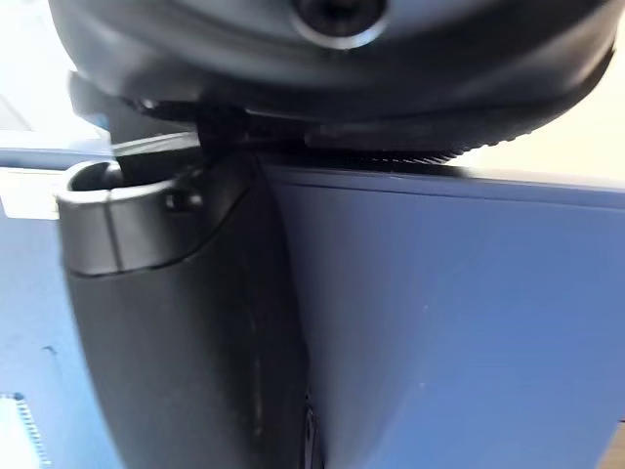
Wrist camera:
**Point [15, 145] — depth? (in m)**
0.095 m.

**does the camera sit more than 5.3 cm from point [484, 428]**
Yes.

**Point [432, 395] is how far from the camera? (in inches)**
4.7 in.

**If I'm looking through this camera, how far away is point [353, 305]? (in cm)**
11.1 cm.

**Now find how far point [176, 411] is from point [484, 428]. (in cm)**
11.7 cm.

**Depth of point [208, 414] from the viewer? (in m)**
0.066 m.

